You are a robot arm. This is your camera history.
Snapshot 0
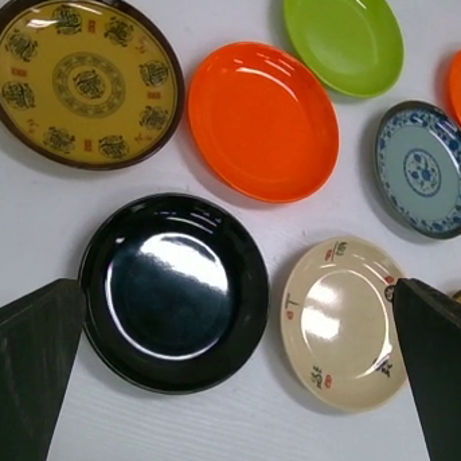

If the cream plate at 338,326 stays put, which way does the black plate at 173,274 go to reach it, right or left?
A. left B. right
B
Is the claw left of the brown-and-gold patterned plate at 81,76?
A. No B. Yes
A
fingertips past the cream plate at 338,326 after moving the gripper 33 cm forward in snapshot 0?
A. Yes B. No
A
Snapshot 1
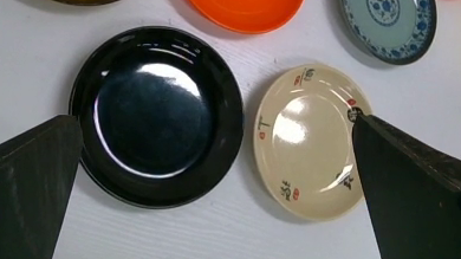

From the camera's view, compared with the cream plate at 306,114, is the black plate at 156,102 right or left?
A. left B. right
A
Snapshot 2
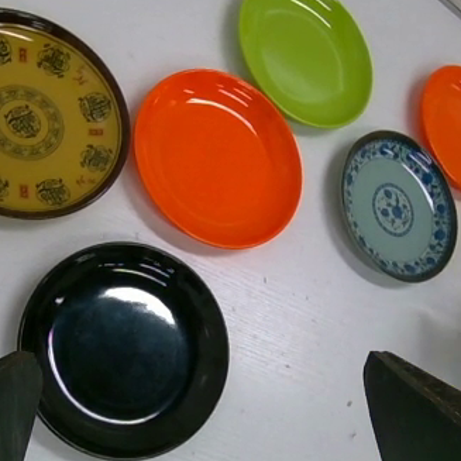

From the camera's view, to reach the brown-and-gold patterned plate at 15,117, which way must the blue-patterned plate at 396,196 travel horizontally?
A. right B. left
B
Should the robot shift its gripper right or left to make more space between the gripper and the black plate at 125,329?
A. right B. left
A
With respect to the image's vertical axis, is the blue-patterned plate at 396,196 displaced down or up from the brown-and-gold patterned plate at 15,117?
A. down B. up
A
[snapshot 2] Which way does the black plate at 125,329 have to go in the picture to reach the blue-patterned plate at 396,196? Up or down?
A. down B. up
B
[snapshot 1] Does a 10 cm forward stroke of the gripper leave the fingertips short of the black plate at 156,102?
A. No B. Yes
B
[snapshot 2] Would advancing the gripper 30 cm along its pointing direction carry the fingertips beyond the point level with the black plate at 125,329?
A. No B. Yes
B
